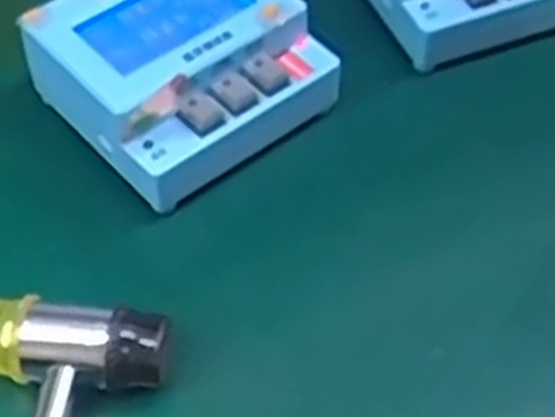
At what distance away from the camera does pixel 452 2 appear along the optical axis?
0.467 meters

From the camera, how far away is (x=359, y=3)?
510mm

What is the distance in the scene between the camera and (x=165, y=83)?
0.410 metres

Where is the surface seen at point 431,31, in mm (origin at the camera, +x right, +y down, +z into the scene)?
(70, -80, 466)

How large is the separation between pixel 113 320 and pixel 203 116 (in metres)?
0.099

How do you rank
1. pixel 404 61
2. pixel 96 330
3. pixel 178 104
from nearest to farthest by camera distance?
pixel 96 330 → pixel 178 104 → pixel 404 61

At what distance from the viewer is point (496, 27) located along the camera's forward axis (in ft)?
1.568

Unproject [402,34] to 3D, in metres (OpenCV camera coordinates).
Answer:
(0.058, -0.081, 0.481)

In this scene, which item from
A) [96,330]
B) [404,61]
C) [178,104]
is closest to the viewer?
[96,330]

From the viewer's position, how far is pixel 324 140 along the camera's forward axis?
1.675 ft

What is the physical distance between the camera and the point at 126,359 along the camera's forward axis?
35.9cm

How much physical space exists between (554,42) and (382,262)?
144 millimetres

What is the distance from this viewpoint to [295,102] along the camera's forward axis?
44.3cm

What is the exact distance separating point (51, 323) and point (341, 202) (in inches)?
8.11

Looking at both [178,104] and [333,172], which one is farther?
[333,172]

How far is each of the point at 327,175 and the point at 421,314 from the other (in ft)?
0.328

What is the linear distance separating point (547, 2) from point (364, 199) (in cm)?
13.1

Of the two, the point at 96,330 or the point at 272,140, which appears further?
the point at 272,140

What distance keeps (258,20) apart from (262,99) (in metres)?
0.035

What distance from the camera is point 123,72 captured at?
1.383 ft

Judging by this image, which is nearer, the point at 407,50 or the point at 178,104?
the point at 178,104

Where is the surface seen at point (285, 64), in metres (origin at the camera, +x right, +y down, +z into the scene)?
(0.003, -0.063, 0.451)

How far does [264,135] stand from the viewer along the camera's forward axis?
44.4cm
